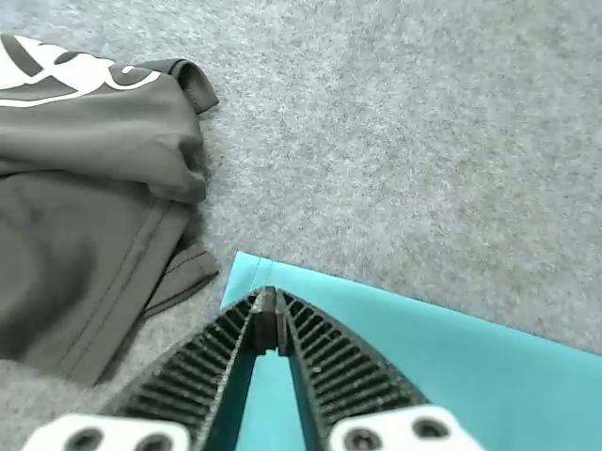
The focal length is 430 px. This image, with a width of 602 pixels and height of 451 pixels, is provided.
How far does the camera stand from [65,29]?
0.756ft

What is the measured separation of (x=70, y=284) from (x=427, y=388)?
175mm

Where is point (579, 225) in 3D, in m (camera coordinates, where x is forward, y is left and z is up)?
(0.246, -0.165, -0.001)

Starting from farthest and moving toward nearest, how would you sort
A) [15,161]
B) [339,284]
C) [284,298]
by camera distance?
[339,284] → [15,161] → [284,298]

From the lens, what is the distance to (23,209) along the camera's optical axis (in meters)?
0.184

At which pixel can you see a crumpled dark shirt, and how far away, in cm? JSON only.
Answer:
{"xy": [86, 188], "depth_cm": 19.0}

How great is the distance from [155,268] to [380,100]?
0.506ft

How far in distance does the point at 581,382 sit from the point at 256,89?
23.4 centimetres

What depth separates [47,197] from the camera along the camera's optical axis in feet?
0.615

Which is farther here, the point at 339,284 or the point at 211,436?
the point at 339,284

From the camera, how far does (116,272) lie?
0.640 feet

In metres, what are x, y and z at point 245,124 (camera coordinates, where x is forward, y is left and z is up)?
(0.232, 0.025, 0.053)

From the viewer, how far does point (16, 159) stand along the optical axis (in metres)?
0.183

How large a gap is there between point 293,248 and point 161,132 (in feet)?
0.279

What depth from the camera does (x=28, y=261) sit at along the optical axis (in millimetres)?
182

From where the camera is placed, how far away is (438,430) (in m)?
0.074

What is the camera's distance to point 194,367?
0.091 metres

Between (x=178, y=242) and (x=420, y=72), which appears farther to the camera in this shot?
(x=420, y=72)
